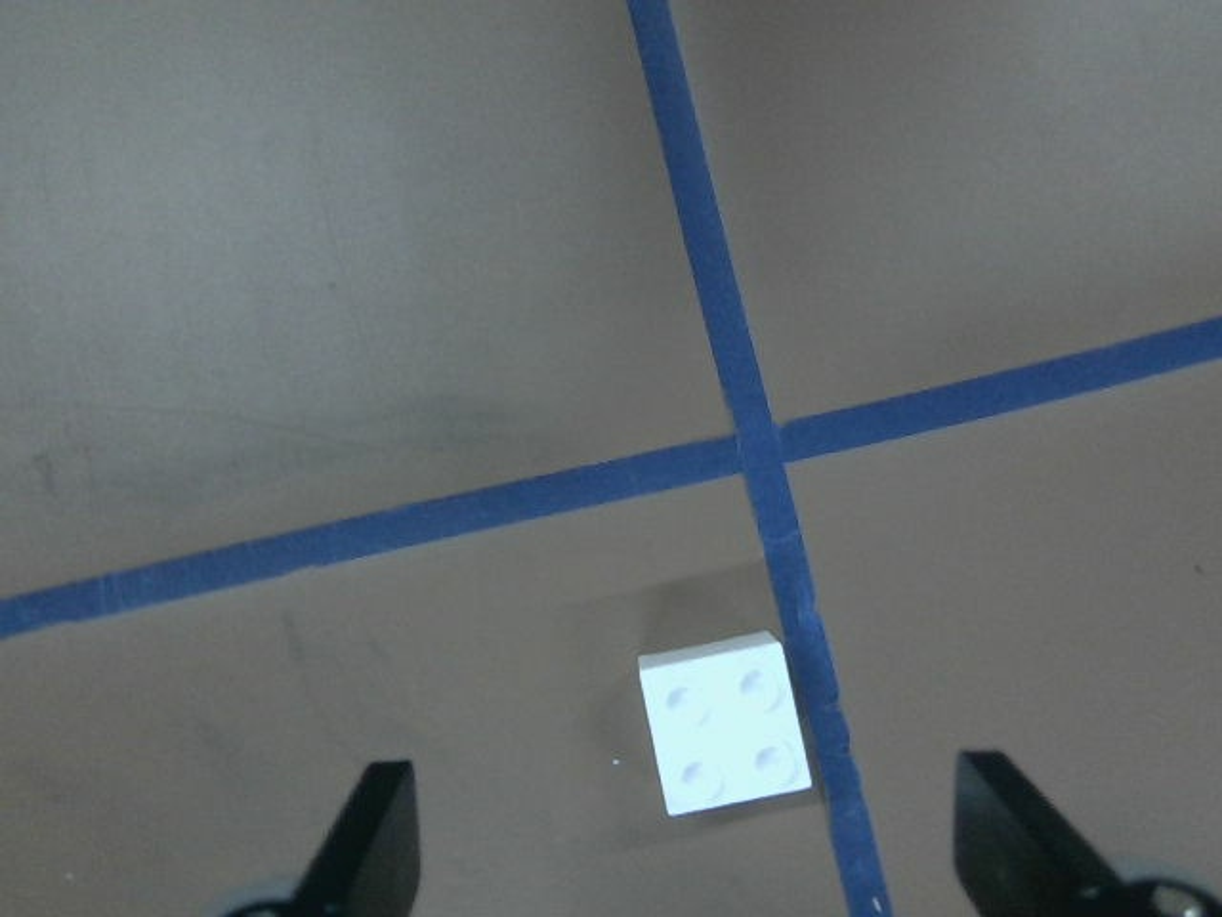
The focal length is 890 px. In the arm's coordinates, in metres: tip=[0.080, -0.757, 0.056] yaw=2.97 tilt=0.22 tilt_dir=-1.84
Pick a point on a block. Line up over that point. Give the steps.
Block: at (718, 698)
Going straight down, the gripper lands at: (666, 738)
Gap right in the image ≈ 0.012 m
Gap up in the image ≈ 0.009 m
Image right, in the arm's axes = (cos(yaw), sin(yaw)) = (cos(2.97), sin(2.97)) = (-0.985, 0.171)
Image up, in the arm's axes = (-sin(yaw), cos(yaw)) = (-0.171, -0.985)
Move = gap right * image right + gap up * image up = 0.012 * (-0.985, 0.171) + 0.009 * (-0.171, -0.985) = (-0.013, -0.007) m
New position = tip + move = (0.080, -0.757) + (-0.013, -0.007) = (0.067, -0.764) m
Length of the move = sqrt((-0.013)^2 + (-0.007)^2) = 0.015 m
Lined up before moving (within 0.02 m)? 0.015 < 0.02, so yes
